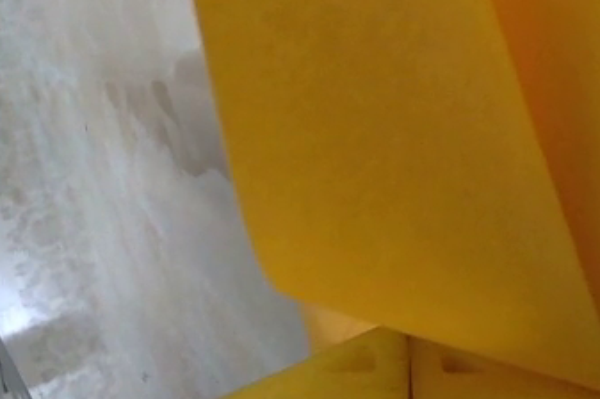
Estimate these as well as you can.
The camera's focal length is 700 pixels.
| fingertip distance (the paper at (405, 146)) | 4.1 centimetres |
